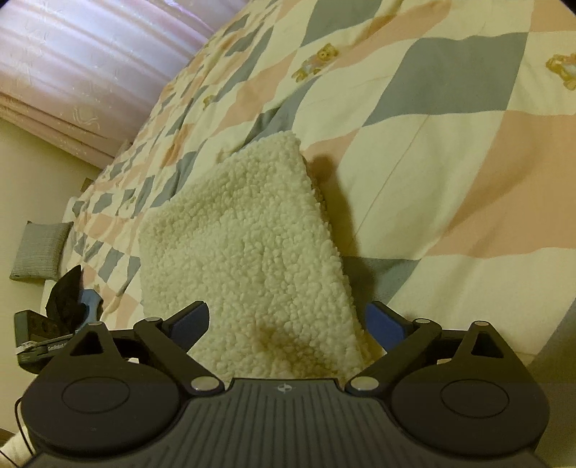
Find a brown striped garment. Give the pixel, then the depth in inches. This photo doesn't show any brown striped garment.
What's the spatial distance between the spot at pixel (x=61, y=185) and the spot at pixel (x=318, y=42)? 88.2 inches
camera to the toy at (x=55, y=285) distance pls I'd need a view that shows the toy, and this one doesn't.
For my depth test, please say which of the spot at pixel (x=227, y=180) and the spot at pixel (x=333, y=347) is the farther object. the spot at pixel (x=227, y=180)
